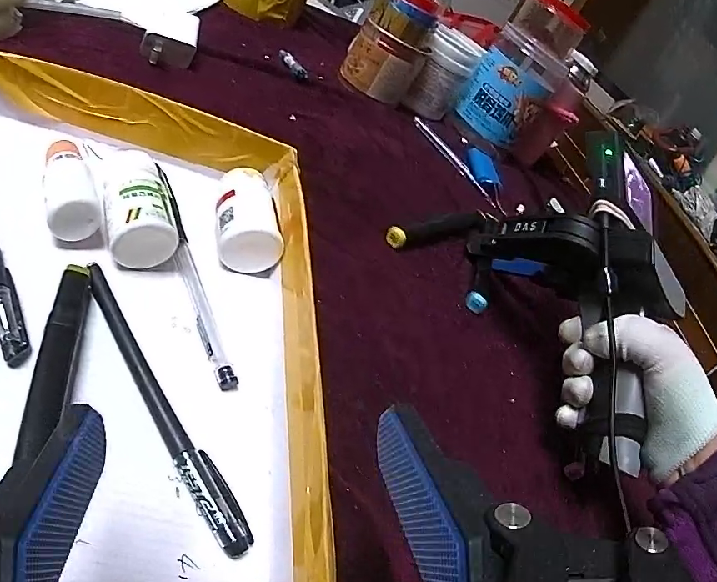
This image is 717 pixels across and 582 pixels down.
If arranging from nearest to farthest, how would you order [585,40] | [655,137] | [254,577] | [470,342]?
[254,577] < [470,342] < [655,137] < [585,40]

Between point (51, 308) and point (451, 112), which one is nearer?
point (51, 308)

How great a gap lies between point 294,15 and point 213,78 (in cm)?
26.2

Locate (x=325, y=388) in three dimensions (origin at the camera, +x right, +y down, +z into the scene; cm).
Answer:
(-1.6, 4.9, 25.3)

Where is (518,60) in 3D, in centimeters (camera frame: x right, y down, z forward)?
(20.5, -26.9, 55.7)

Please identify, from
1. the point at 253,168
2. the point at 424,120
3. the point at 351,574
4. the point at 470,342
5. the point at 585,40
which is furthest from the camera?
the point at 585,40

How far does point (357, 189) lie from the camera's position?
15.76 inches

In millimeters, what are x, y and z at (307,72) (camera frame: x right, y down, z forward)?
(-47, -232, 514)

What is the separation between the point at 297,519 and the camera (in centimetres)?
17.4

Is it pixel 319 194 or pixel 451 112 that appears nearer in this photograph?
pixel 319 194

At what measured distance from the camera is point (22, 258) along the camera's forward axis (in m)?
0.20

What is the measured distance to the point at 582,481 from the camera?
12.95 inches

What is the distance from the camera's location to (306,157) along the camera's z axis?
0.39 meters

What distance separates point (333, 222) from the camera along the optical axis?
1.158ft

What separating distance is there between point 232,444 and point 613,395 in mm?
212

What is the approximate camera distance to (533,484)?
0.977 ft

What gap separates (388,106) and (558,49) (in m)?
0.24

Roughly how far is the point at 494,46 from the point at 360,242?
0.39 meters

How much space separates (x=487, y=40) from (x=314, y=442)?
4.382ft

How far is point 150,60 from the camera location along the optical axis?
0.37 meters

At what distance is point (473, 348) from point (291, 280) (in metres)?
0.16

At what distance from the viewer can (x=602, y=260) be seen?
0.940ft

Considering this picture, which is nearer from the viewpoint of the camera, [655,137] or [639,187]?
[639,187]
